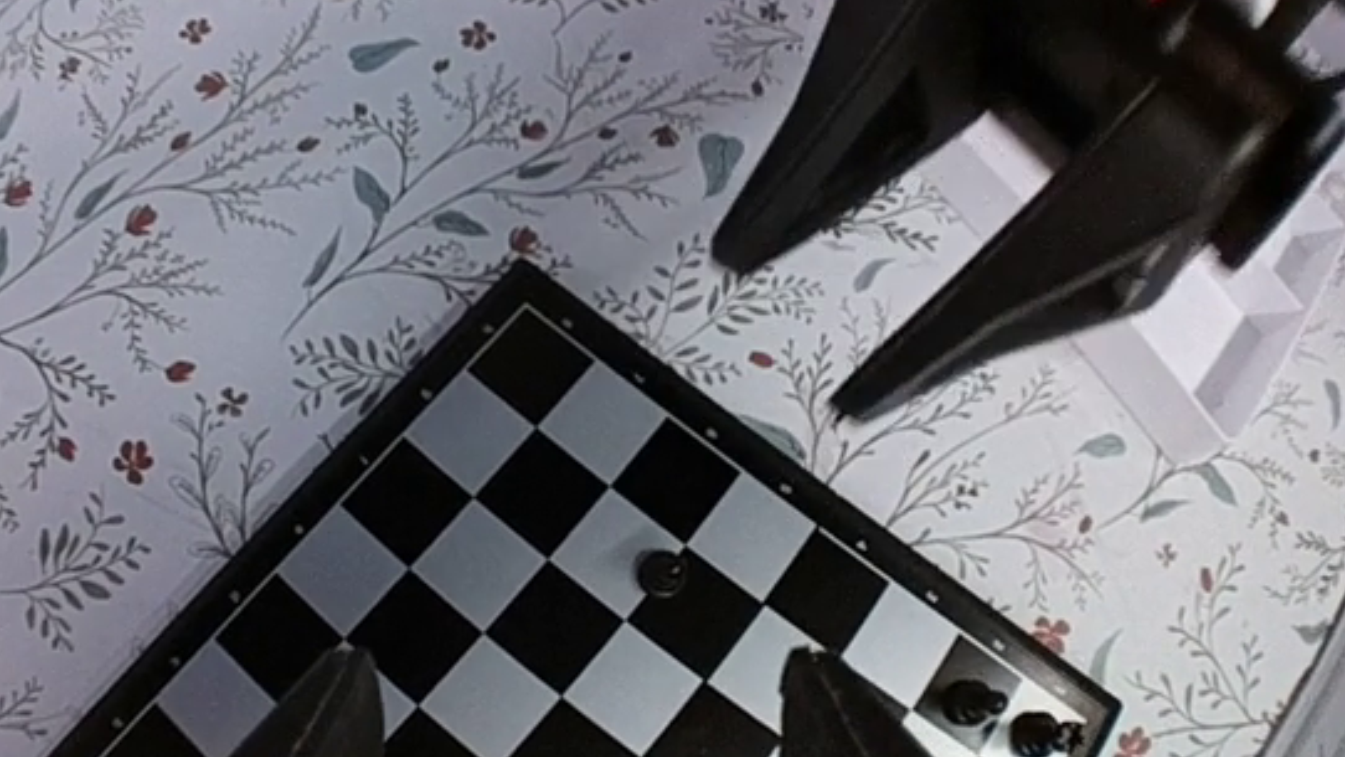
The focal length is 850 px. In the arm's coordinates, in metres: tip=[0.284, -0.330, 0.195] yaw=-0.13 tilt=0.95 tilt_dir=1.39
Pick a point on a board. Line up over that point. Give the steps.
Board: pixel (581, 721)
Going straight down, the gripper lands at: (550, 694)
Gap right in the image ≈ 0.010 m
Gap up in the image ≈ -0.009 m
Image right, in the arm's axes = (cos(yaw), sin(yaw)) = (cos(-0.13), sin(-0.13)) = (0.992, -0.130)
Image up, in the arm's axes = (-sin(yaw), cos(yaw)) = (0.130, 0.992)
Move = gap right * image right + gap up * image up = 0.010 * (0.992, -0.130) + (-0.009) * (0.130, 0.992) = (0.009, -0.010) m
New position = tip + move = (0.284, -0.330) + (0.009, -0.010) = (0.293, -0.340) m
Length of the move = sqrt(0.009^2 + (-0.010)^2) = 0.013 m
Lined up to begin with (within 0.02 m)? 0.013 < 0.02, so yes
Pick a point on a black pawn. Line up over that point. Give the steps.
Black pawn: pixel (969, 703)
Going straight down, the gripper lands at: (550, 694)
Gap right in the image ≈ 0.137 m
Gap up in the image ≈ -0.013 m
Image right, in the arm's axes = (cos(yaw), sin(yaw)) = (cos(-0.13), sin(-0.13)) = (0.992, -0.130)
Image up, in the arm's axes = (-sin(yaw), cos(yaw)) = (0.130, 0.992)
Move = gap right * image right + gap up * image up = 0.137 * (0.992, -0.130) + (-0.013) * (0.130, 0.992) = (0.134, -0.031) m
New position = tip + move = (0.284, -0.330) + (0.134, -0.031) = (0.418, -0.361) m
Length of the move = sqrt(0.134^2 + (-0.031)^2) = 0.138 m
Lined up to begin with (within 0.02 m)? 0.138 >= 0.02, so no
